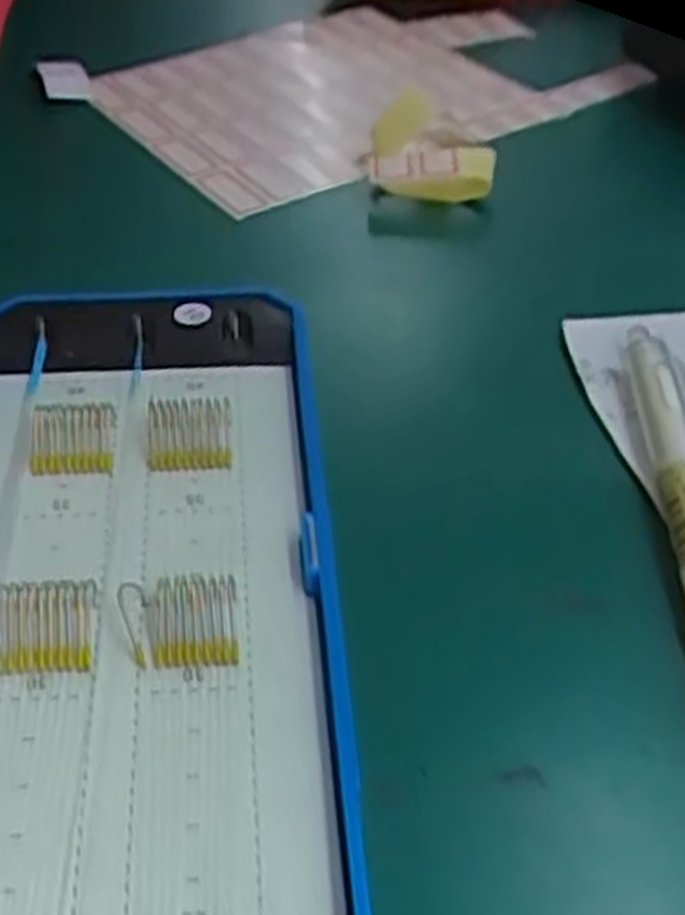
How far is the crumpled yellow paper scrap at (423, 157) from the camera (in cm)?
34.9
